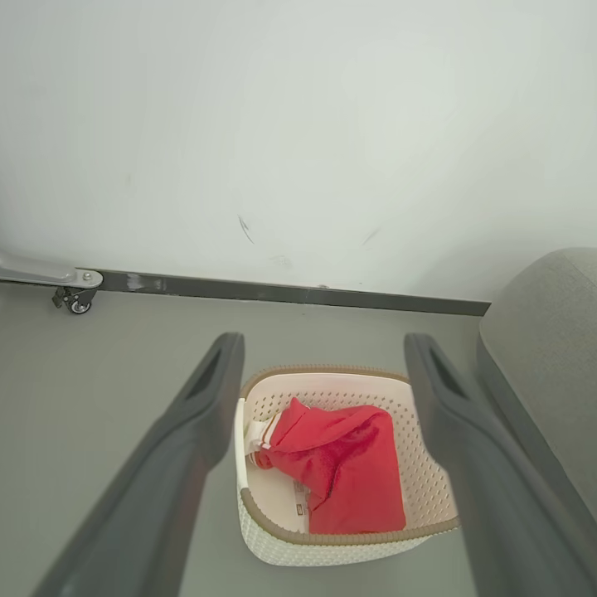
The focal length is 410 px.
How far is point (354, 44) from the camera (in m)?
0.621
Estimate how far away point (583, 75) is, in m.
0.712
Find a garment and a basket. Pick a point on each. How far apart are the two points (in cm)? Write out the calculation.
Garment: pixel (330, 448), depth ≈ 55.0 cm
Basket: pixel (330, 388), depth ≈ 59.2 cm
Gap in the image plane ≈ 7.1 cm
Depth gap = 59.2 − 55.0 = 4.2 cm
Total distance = √(gap in the image plane² + depth gap²) = √(7.1² + 4.2²) = 8.2 cm
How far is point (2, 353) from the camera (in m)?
0.635
